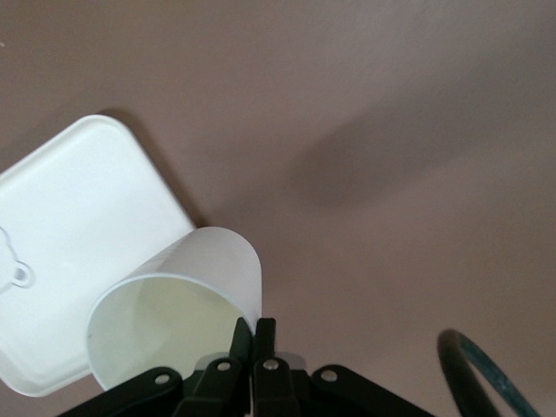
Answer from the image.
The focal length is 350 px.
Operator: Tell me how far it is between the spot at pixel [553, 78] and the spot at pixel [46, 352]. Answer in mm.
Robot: about 570mm
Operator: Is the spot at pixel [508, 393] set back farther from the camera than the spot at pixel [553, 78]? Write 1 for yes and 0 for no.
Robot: 1
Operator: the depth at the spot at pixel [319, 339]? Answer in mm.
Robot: about 370mm
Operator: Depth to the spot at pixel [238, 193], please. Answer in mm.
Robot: about 329mm
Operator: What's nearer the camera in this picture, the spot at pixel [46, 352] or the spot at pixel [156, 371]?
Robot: the spot at pixel [156, 371]
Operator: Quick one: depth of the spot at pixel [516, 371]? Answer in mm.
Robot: about 362mm
